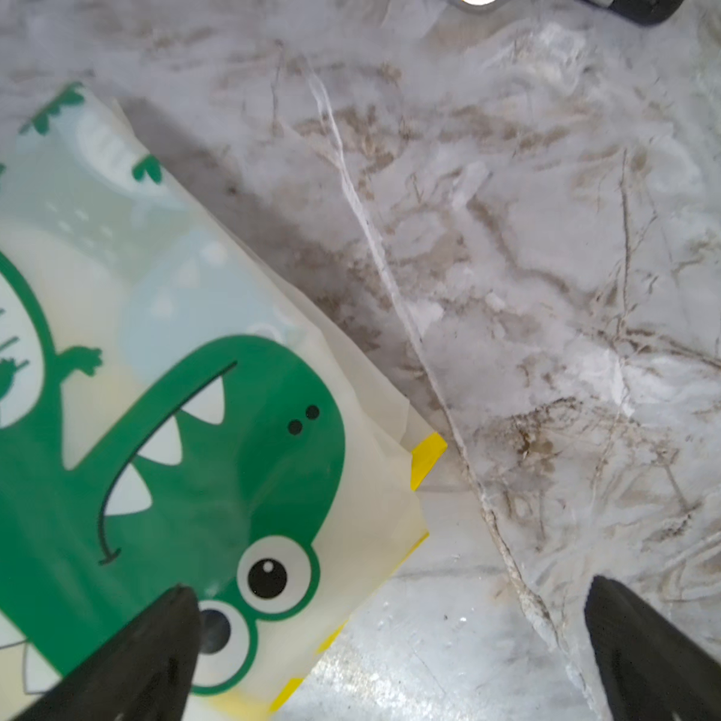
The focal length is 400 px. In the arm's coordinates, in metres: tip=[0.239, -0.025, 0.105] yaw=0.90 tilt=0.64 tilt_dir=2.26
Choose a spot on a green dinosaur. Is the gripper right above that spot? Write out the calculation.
Green dinosaur: at (41, 481)
Going straight down, the gripper lands at: (364, 521)
Offset right in the image ≈ -0.109 m
Offset up in the image ≈ 0.023 m
Image right, in the arm's axes = (cos(yaw), sin(yaw)) = (cos(0.90), sin(0.90)) = (0.622, 0.783)
Image up, in the arm's axes = (-sin(yaw), cos(yaw)) = (-0.783, 0.622)
Move = offset right × image right + offset up × image up = -0.109 × (0.622, 0.783) + 0.023 × (-0.783, 0.622) = (-0.086, -0.071) m
Goal = tip + move = (0.239, -0.025) + (-0.086, -0.071) = (0.153, -0.096) m
Length of the move = √((-0.086)² + (-0.071)²) = 0.112 m
Lined up (within 0.02 m)? 0.112 ≥ 0.02, so no
